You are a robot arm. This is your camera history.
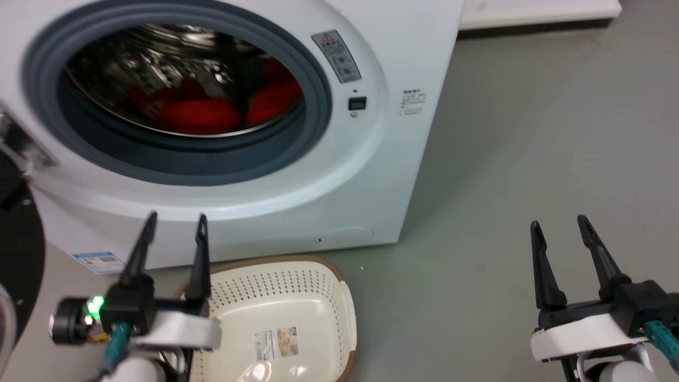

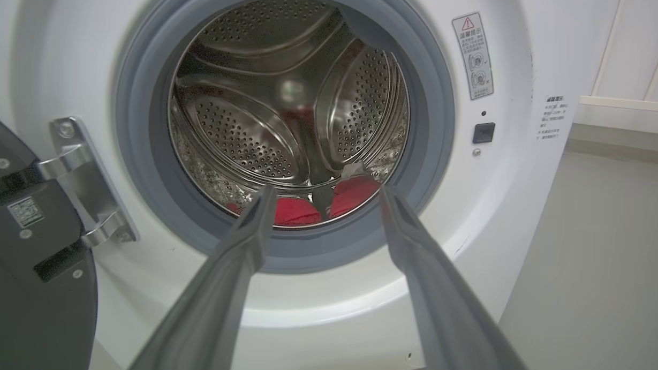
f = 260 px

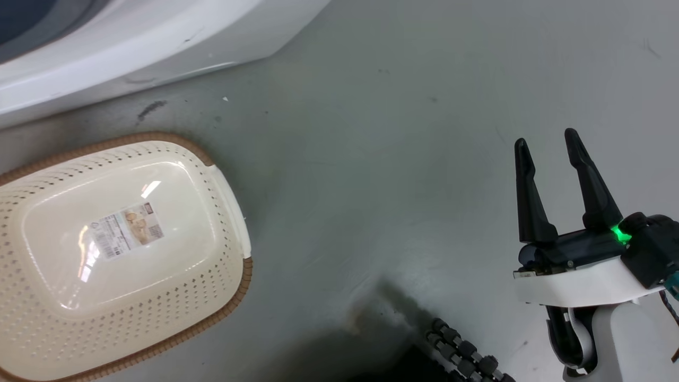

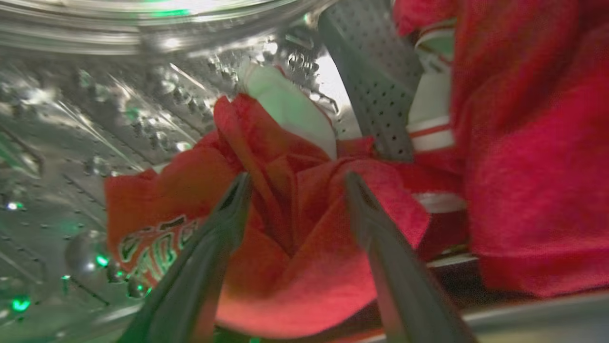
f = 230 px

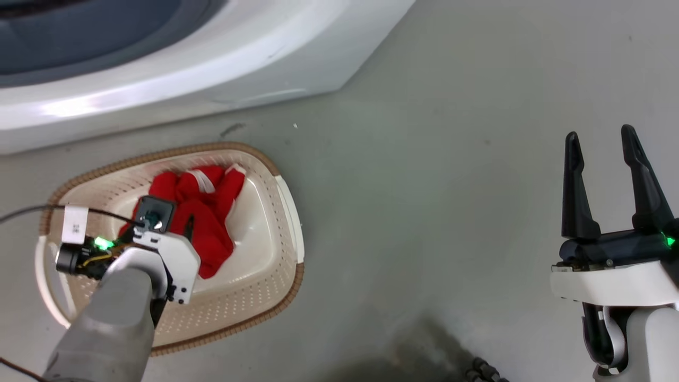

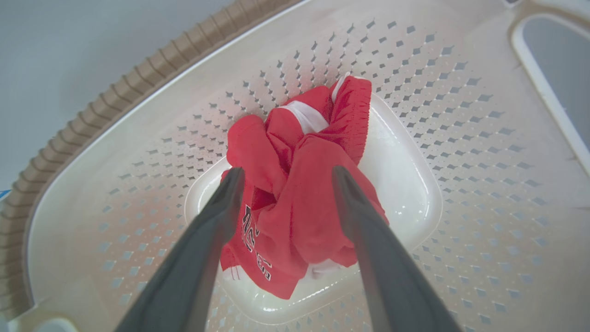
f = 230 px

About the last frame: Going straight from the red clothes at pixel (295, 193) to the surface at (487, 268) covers 16.5 cm.
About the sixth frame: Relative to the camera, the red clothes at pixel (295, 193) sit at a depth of 14.1 cm.
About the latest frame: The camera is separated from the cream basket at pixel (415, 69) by 17.5 cm.
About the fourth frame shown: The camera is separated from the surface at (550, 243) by 9.0 cm.
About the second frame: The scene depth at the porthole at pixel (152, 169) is 26.5 cm.
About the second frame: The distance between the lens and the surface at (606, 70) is 121.2 cm.
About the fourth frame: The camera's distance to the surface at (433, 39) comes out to 19.3 cm.
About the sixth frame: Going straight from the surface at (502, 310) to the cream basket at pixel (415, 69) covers 18.2 cm.
